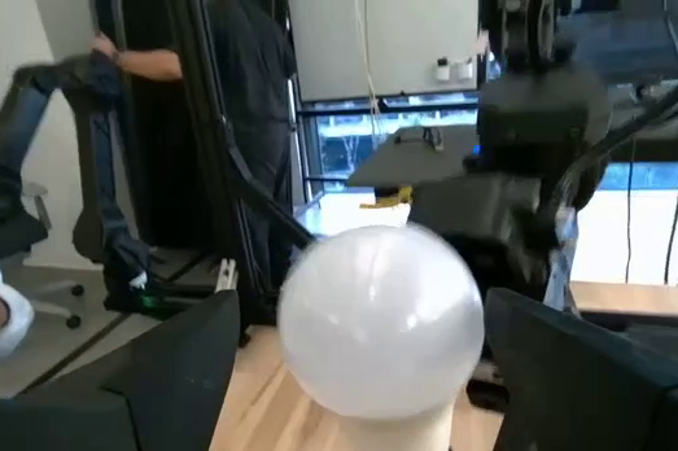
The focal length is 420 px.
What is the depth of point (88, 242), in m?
0.661
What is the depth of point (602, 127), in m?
0.202
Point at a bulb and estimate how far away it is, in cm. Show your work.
Pixel: (383, 328)
Edge pixels: (378, 227), (384, 420)
Size in pixels = √((384 - 378)² + (420 - 227)²) = 193 px
Physical size ≈ 5.2 cm
Depth = focal length · physical size / size in pixels = 420 · 5.2 / 193 = 11.3 cm
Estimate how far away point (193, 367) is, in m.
0.078
